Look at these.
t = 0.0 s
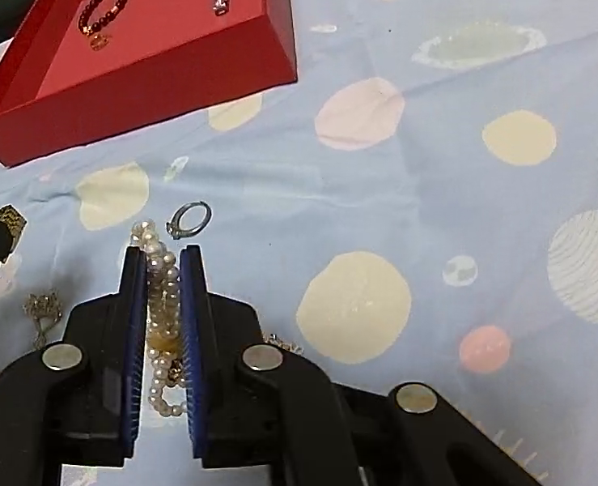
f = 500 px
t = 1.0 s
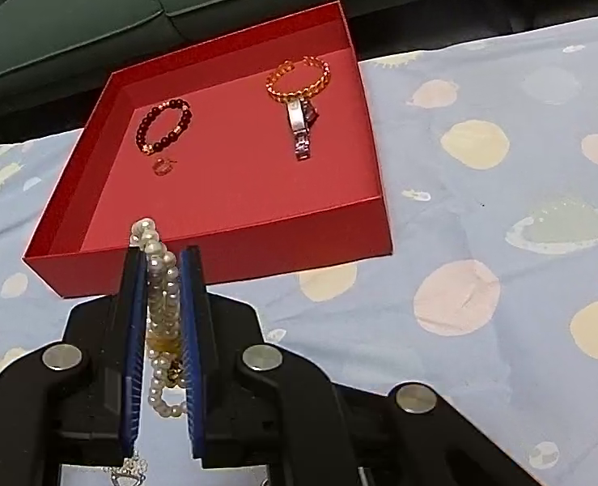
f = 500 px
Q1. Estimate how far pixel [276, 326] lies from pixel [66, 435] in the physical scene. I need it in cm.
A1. 21.7cm

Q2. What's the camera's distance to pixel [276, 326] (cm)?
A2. 28.0cm

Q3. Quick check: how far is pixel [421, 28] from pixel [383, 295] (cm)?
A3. 97.8cm

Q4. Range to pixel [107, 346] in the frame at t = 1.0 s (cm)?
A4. 8.1cm

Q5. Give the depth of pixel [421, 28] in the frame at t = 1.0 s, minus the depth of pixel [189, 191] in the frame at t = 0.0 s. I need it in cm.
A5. 81.3cm

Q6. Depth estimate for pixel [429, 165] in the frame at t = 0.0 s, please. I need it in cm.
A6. 21.7cm

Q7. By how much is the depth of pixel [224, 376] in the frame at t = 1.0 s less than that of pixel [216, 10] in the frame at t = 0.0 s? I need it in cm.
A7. 25.6cm

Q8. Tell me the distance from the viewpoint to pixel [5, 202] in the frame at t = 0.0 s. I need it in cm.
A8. 31.1cm

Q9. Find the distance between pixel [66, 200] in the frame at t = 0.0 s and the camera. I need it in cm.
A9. 29.1cm

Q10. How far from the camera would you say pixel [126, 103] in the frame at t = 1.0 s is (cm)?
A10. 46.3cm

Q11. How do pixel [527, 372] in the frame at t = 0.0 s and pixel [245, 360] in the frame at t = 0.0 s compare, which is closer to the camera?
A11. Pixel [245, 360] in the frame at t = 0.0 s

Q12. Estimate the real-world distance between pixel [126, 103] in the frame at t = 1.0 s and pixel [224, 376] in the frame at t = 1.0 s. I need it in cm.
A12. 44.5cm

